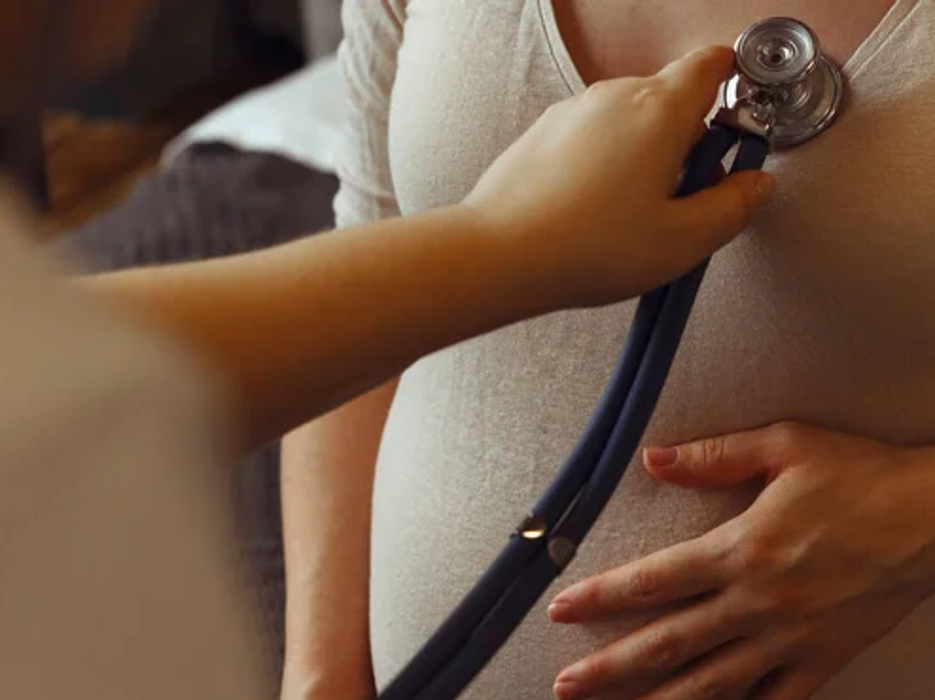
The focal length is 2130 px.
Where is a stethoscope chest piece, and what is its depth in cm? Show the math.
Pixel: (784, 82)
Edges: (754, 25), (814, 135)
Size in pixels = √((814 - 754)² + (135 - 25)²) = 125 px
Real size ≈ 6.0 cm
Distance = focal length × real size / size in pixels = 2130 × 6.0 / 125 = 102.2 cm
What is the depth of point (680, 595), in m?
1.104
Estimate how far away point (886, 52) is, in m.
1.011
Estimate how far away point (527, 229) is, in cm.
89.4
